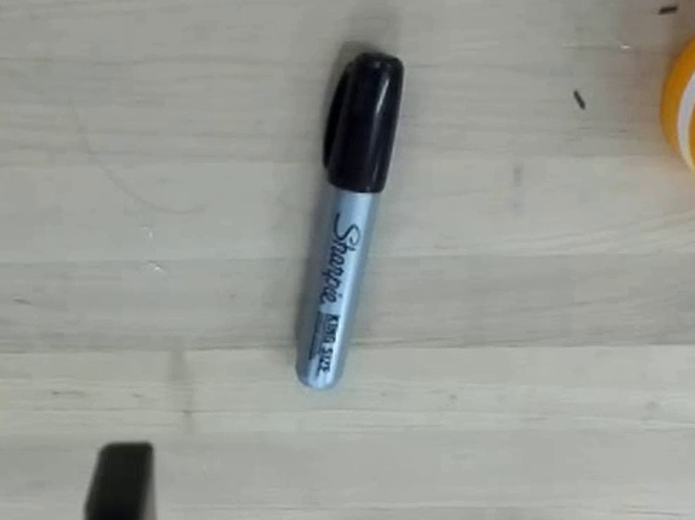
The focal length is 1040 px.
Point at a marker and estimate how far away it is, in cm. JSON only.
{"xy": [366, 99], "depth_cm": 38.5}
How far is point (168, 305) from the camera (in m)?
0.448
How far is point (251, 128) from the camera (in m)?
0.412
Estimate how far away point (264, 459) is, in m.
0.483
